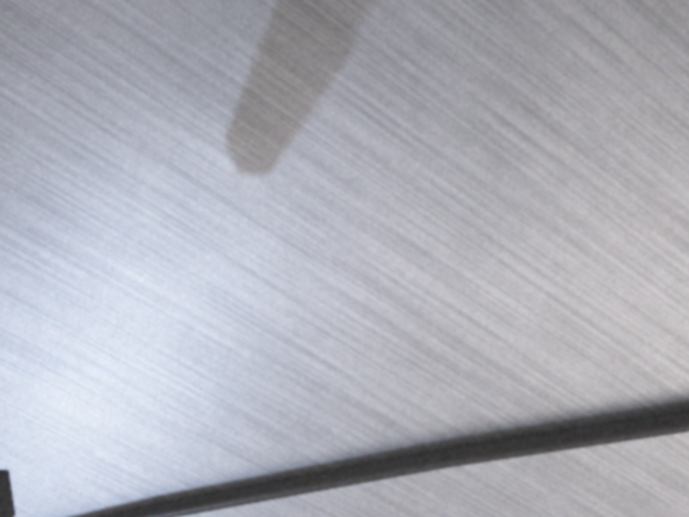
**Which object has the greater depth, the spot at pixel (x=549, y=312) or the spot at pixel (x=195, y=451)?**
The spot at pixel (x=195, y=451).

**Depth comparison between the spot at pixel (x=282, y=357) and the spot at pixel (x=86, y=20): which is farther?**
The spot at pixel (x=282, y=357).

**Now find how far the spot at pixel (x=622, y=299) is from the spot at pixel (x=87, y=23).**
11.2 cm.

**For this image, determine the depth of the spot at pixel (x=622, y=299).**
11.5 cm.

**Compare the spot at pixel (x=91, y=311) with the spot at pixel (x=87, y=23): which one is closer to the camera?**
The spot at pixel (x=87, y=23).

